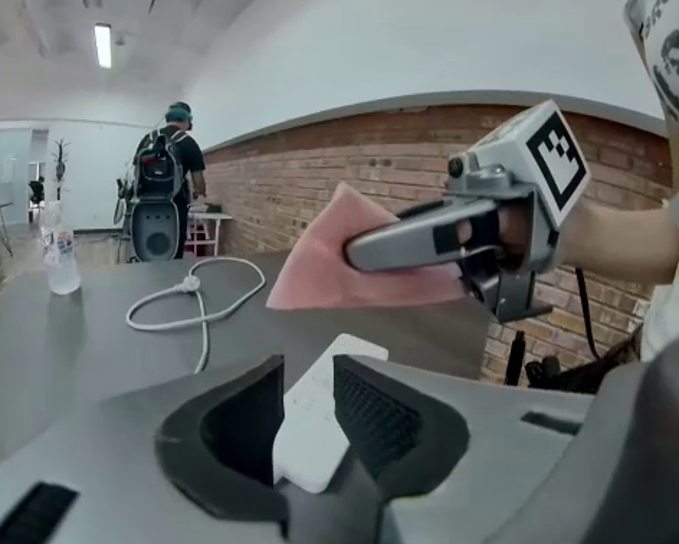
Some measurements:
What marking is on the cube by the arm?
It has a square black-and-white marker with a blocky pattern.
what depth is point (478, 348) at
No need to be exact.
Roughly 43cm.
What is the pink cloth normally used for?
A cloth like that is normally used for wiping or cleaning surfaces.
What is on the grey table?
A clear bottle, a white cable and a long white object are on the table.
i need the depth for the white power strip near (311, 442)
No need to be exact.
About 18cm.
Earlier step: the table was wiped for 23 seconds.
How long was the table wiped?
23 seconds
